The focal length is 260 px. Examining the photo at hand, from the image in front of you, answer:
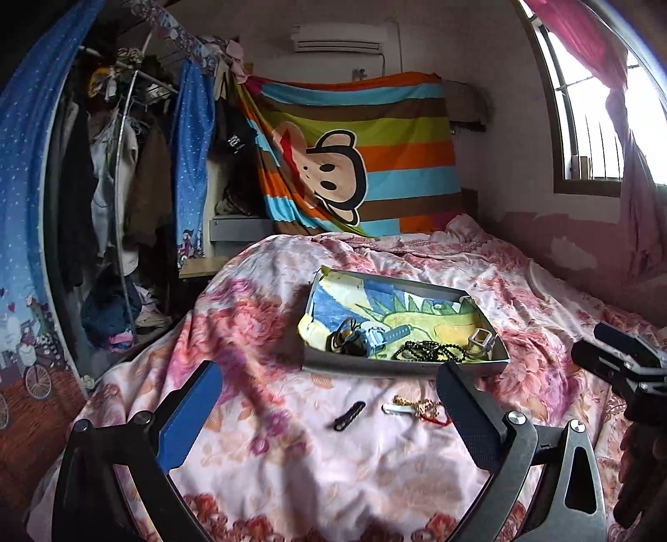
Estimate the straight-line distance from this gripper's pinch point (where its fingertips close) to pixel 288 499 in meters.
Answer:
0.152

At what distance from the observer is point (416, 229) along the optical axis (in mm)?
1712

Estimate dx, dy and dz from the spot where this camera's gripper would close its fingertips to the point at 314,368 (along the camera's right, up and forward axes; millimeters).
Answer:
(-20, -73, 214)

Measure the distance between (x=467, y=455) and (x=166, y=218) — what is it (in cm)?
117.6

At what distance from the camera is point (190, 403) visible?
75 mm

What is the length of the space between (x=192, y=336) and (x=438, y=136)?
1.990m

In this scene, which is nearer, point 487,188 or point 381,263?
point 381,263

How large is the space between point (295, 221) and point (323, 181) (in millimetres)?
430

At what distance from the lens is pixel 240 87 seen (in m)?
1.180

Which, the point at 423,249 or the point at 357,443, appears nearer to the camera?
the point at 357,443

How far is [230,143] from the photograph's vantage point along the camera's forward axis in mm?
1150

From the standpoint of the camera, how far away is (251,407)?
253mm

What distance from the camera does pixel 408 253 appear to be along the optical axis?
128.9cm

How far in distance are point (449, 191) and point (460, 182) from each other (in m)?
0.246

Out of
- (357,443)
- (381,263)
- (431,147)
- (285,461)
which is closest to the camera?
(285,461)

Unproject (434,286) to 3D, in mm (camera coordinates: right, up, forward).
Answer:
(237, 10, 550)

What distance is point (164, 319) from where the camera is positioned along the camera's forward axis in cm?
103.2

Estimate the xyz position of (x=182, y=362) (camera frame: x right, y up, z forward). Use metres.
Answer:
(-0.213, -0.105, 0.319)

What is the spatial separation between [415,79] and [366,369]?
215.8 cm

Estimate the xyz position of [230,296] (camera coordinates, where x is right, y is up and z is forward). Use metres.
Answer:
(-0.206, -0.013, 0.505)

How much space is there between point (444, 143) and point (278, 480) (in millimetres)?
2079

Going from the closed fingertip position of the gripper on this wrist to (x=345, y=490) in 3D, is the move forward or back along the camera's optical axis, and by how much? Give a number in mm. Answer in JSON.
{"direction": "forward", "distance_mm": 34}

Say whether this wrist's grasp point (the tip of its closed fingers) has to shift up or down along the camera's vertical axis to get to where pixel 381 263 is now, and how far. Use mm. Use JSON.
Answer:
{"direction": "up", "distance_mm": 148}

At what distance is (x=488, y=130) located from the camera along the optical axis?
149.2 centimetres

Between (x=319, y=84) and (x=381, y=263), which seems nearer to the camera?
(x=381, y=263)

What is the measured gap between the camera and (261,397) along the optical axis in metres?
0.258

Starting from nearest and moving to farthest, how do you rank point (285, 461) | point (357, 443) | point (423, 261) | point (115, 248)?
1. point (285, 461)
2. point (357, 443)
3. point (115, 248)
4. point (423, 261)
